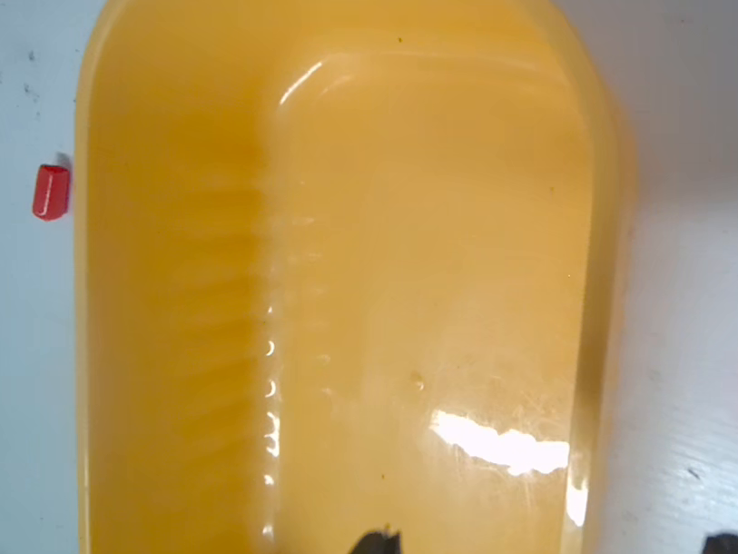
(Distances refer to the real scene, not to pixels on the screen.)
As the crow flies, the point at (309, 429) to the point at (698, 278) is 6.1 inches.
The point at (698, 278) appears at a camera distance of 6.1 inches.
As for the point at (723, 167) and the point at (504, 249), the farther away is the point at (504, 249).
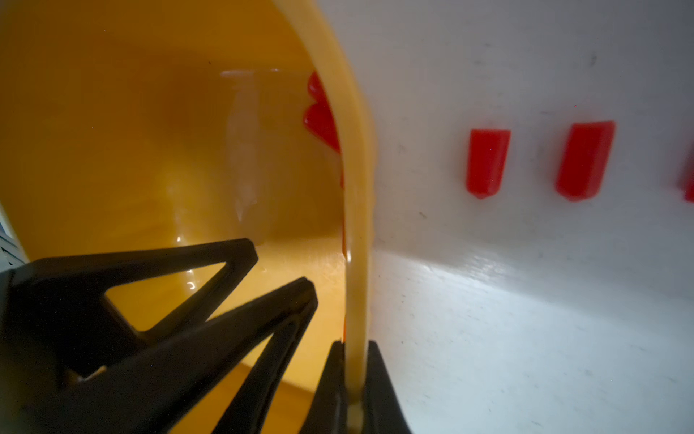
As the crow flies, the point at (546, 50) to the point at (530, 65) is 0.2 inches.
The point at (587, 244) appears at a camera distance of 3.6 inches.
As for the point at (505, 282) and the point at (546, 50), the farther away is the point at (505, 282).
